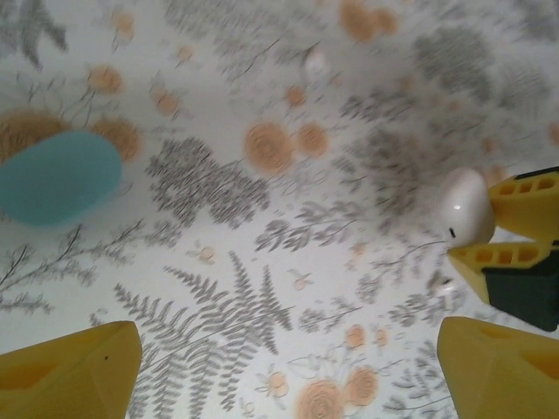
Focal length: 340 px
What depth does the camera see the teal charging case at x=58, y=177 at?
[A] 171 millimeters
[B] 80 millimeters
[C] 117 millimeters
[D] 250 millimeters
A

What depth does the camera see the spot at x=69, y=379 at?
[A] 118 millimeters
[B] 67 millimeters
B

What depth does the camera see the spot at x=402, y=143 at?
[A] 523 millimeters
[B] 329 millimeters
B

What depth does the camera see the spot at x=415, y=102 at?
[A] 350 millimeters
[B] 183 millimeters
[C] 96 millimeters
A

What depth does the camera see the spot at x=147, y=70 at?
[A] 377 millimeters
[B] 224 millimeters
B

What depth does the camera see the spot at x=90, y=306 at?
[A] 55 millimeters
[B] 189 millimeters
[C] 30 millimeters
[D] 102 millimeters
B

